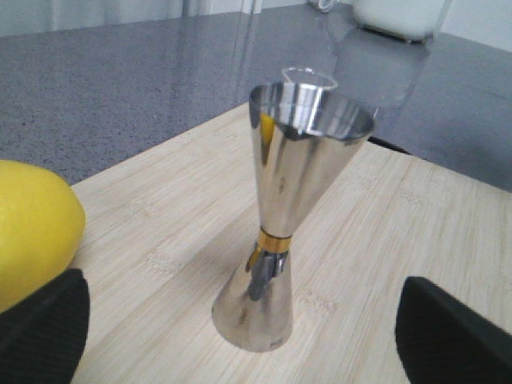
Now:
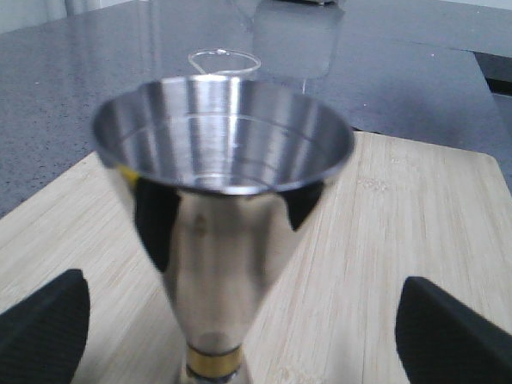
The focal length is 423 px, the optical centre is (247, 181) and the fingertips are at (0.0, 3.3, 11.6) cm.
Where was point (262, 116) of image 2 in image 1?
[329, 111]
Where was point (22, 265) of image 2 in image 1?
[145, 189]
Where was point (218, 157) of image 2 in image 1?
[301, 129]
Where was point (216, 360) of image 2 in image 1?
[275, 241]
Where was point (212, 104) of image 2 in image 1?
[305, 100]
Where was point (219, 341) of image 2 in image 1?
[279, 227]
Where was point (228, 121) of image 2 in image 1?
[311, 111]
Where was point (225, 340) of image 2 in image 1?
[283, 228]
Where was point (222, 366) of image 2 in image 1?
[277, 246]
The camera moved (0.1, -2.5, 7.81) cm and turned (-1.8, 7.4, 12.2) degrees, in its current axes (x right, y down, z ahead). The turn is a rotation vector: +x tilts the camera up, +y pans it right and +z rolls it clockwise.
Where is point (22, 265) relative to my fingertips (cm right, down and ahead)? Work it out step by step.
Same point in image 1: (145, 189)
Lens distortion: small
Without the rotation = (145, 189) rotated by (1.8, -7.4, -12.2) degrees = (88, 204)
Parallax in x = 88 − 22 = 66 px
Pixels from centre = 88 − 247 = -159 px
Depth = (focal length × move right − pixels from centre × move ahead) ÷ parallax = (423 × 0.1 − (-159) × 7.81) ÷ 66 = (42.3 − (-1241.79)) ÷ 66 = 1284.09 ÷ 66 = 19.5 cm
Right of the camera = (x − centre x) × depth ÷ focal length = (22 − 247) × 19.5 ÷ 423 = -10.4 cm
Down from the camera = (y − centre y) × depth ÷ focal length = (265 − 181) × 19.5 ÷ 423 = 3.9 cm
From the fingertips = (right, down, depth) − fingertips = (-10.4, 3.9, 19.5) − (0.0, 3.3, 11.6) = (-10.4, 0.6, 7.9) cm
Between the fingers? no
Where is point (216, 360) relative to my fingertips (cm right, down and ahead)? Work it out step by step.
Same point in image 1: (275, 241)
Lens distortion: small
Without the rotation = (275, 241) rotated by (1.8, -7.4, -12.2) degrees = (231, 226)
Parallax in y = 226 − 360 = -134 px
Pixels from centre = 226 − 181 = 45 px
Depth = (focal length × move down − pixels from centre × move ahead) ÷ parallax = (423 × (-2.5) − 45 × 7.81) ÷ (-134) = (-1057.5 − 351.45) ÷ (-134) = -1408.95 ÷ (-134) = 10.5 cm
Right of the camera = (x − centre x) × depth ÷ focal length = (216 − 247) × 10.5 ÷ 423 = -0.8 cm
Down from the camera = (y − centre y) × depth ÷ focal length = (360 − 181) × 10.5 ÷ 423 = 4.4 cm
From the fingertips = (right, down, depth) − fingertips = (-0.8, 4.4, 10.5) − (0.0, 3.3, 11.6) = (-0.8, 1.1, -1.1) cm
Between the fingers? yes
